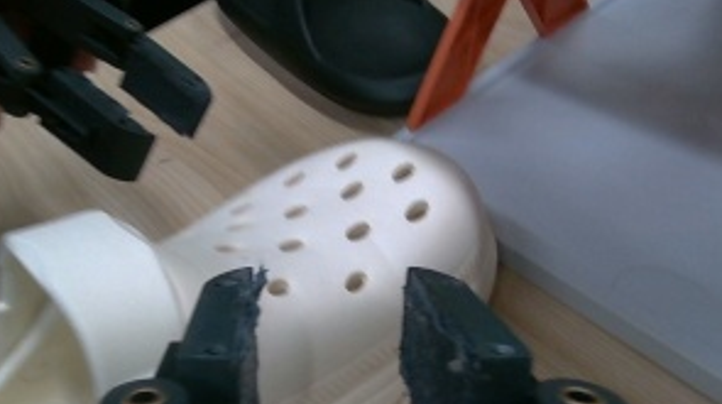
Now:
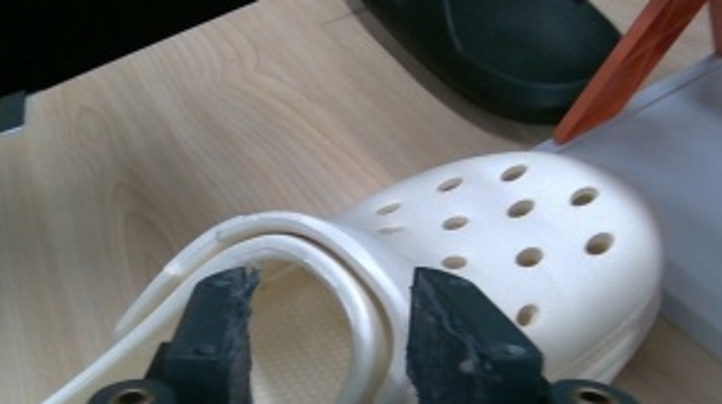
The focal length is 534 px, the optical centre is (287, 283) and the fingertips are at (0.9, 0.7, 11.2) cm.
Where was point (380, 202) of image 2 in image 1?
[235, 203]
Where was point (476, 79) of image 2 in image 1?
[336, 83]
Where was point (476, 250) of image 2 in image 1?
[312, 233]
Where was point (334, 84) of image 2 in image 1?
[216, 105]
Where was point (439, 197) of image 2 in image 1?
[285, 191]
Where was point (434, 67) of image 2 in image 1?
[301, 77]
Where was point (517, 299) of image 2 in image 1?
[347, 270]
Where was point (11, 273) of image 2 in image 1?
out of view
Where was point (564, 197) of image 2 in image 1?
[387, 174]
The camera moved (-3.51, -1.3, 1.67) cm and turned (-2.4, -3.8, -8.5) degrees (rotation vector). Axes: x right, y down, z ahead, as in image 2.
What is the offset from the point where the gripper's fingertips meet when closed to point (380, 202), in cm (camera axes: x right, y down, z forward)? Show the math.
Match in image 1: (235, 203)
Lens distortion: small
Corrected for the turn = (235, 203) rotated by (2.4, 3.8, 8.5) degrees = (284, 176)
Parallax in x = 284 − 380 = -96 px
Pixels from centre = 284 − 287 = -3 px
Depth = (focal length × move right − pixels from centre × move ahead) ÷ parallax = (534 × (-3.51) − (-3) × 1.67) ÷ (-96) = (-1874.34 − (-5.01)) ÷ (-96) = -1869.33 ÷ (-96) = 19.5 cm
Right of the camera = (x − centre x) × depth ÷ focal length = (380 − 287) × 19.5 ÷ 534 = 3.4 cm
Down from the camera = (y − centre y) × depth ÷ focal length = (202 − 283) × 19.5 ÷ 534 = -3.0 cm
From the fingertips = (right, down, depth) − fingertips = (3.4, -3.0, 19.5) − (0.9, 0.7, 11.2) = (2.5, -3.7, 8.3) cm
Between the fingers? no
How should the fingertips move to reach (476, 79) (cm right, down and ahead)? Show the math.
Match in image 1: (336, 83)
Lens distortion: small
Corrected for the turn = (336, 83) rotated by (2.4, 3.8, 8.5) degrees = (405, 67)
Parallax in x = 405 − 476 = -71 px
Pixels from centre = 405 − 287 = 118 px
Depth = (focal length × move right − pixels from centre × move ahead) ÷ parallax = (534 × (-3.51) − 118 × 1.67) ÷ (-71) = (-1874.34 − 197.06) ÷ (-71) = -2071.4 ÷ (-71) = 29.2 cm
Right of the camera = (x − centre x) × depth ÷ focal length = (476 − 287) × 29.2 ÷ 534 = 10.3 cm
Down from the camera = (y − centre y) × depth ÷ focal length = (79 − 283) × 29.2 ÷ 534 = -11.2 cm
From the fingertips = (right, down, depth) − fingertips = (10.3, -11.2, 29.2) − (0.9, 0.7, 11.2) = (9.4, -11.9, 18.0) cm
Between the fingers? no
